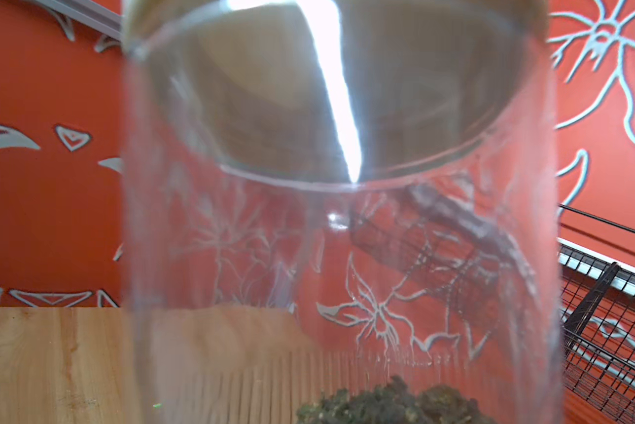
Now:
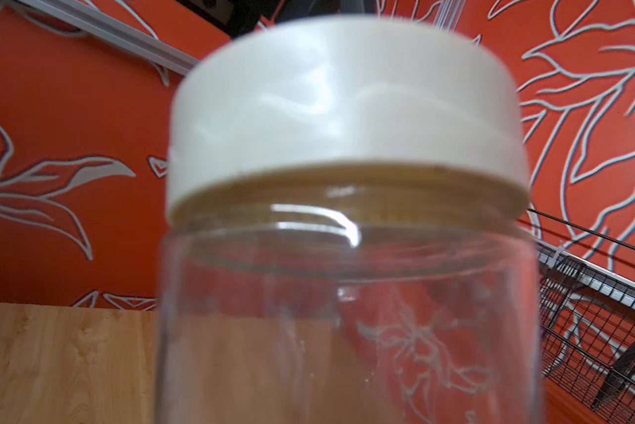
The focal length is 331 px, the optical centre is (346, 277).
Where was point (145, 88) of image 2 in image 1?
[47, 41]
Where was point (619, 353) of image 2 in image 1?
[566, 316]
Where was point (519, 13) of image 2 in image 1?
out of view
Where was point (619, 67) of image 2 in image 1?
[559, 33]
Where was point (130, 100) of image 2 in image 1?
[25, 56]
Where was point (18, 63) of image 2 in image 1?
out of view
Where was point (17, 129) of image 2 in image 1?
out of view
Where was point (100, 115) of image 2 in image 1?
out of view
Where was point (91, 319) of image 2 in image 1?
out of view
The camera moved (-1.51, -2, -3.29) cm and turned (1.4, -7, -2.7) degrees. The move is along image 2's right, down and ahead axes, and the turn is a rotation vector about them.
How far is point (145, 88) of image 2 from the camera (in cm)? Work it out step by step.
Match in image 1: (47, 41)
Lens distortion: small, but non-square pixels can throw off triangulation
Depth by eye ≈ 54.0 cm
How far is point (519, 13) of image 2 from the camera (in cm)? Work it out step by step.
Match in image 1: out of view, so can't triangulate
Depth by eye ≈ 62.2 cm
